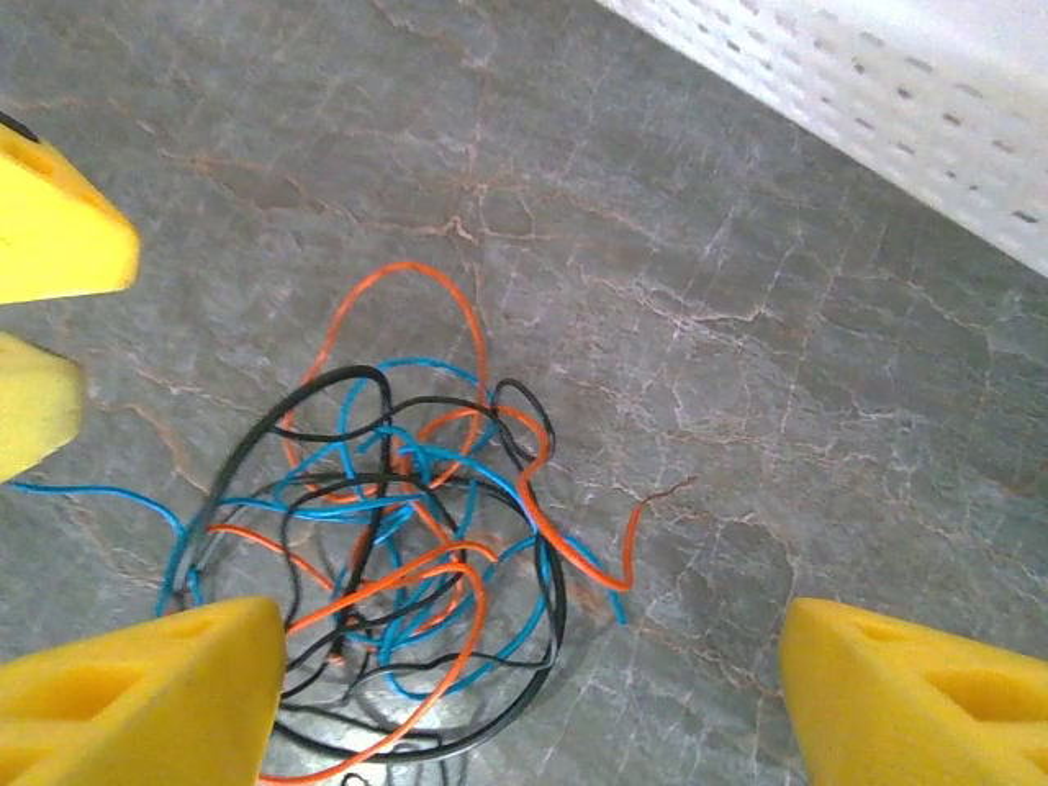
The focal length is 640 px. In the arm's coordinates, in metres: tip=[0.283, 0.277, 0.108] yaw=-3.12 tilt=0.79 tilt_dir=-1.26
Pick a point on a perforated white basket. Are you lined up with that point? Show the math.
Perforated white basket: pixel (929, 89)
Where the gripper would land if lowered straight down: (624, 607)
Gap right in the picture: about 0.073 m
Gap up in the picture: about 0.096 m
Picture right, in the arm's axes = (cos(yaw), sin(yaw)) = (cos(-3.12), sin(-3.12)) = (-1.000, -0.022)
Picture up, in the arm's axes = (-sin(yaw), cos(yaw)) = (0.022, -1.000)
Move = gap right * picture right + gap up * picture up = 0.073 * (-1.000, -0.022) + 0.096 * (0.022, -1.000) = (-0.071, -0.098) m
Target = tip + move = (0.283, 0.277) + (-0.071, -0.098) = (0.212, 0.179) m
Distance to move = sqrt((-0.071)^2 + (-0.098)^2) = 0.121 m
Lined up (within 0.02 m)? 0.121 >= 0.02, so no
